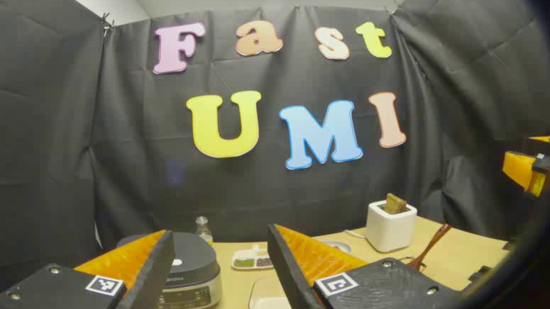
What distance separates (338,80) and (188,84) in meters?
0.79

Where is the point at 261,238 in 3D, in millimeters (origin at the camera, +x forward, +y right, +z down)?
(1044, -44, 468)

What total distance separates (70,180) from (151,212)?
1.442 ft

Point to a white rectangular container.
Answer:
(270, 307)

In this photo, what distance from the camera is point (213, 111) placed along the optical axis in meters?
1.03

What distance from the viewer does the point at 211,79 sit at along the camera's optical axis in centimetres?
106.1

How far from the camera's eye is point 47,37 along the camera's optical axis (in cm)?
52.4

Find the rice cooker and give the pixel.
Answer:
(186, 278)

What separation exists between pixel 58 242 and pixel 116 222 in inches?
14.20

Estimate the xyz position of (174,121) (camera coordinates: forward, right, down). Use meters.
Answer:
(1.004, -0.480, -0.173)

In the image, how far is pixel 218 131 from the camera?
1020 millimetres

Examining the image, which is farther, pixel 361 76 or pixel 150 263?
pixel 361 76

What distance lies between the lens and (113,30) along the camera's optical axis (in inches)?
40.12

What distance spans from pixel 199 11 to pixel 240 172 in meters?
1.19

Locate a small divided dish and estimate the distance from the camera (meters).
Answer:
[253,261], 0.760 meters

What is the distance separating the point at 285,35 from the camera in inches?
44.32

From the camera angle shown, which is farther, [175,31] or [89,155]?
[175,31]

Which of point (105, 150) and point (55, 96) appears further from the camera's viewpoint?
point (105, 150)

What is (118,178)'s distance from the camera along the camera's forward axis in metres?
0.93

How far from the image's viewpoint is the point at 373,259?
66.8cm
